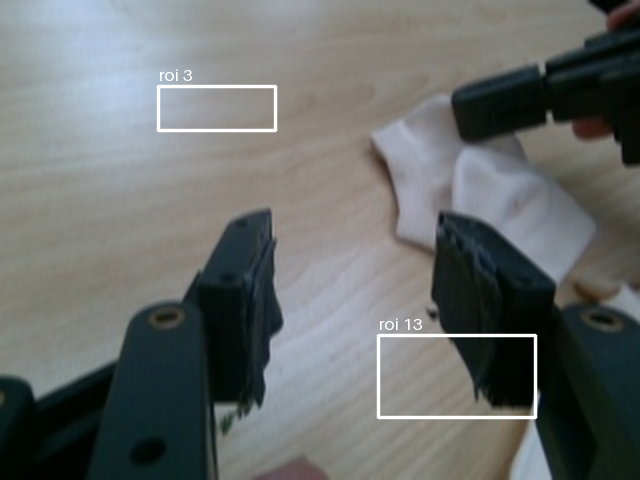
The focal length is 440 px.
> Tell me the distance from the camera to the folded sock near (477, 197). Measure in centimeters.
I'd estimate 19.9 centimetres.
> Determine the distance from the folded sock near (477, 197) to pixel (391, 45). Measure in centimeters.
About 15.4 centimetres apart.
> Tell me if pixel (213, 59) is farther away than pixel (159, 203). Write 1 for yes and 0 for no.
1
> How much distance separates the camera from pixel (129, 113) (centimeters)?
Maybe 19.5 centimetres.
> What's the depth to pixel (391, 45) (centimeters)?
Roughly 30.0 centimetres.
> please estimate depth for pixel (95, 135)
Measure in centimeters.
It's roughly 18.2 centimetres from the lens.
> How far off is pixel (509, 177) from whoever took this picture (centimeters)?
19.8 centimetres.
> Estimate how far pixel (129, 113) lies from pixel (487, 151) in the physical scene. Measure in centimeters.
Approximately 16.9 centimetres.
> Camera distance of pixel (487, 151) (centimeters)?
Pixel (487, 151) sits about 21.1 centimetres away.
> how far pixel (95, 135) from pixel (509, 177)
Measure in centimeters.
Roughly 18.3 centimetres in a straight line.
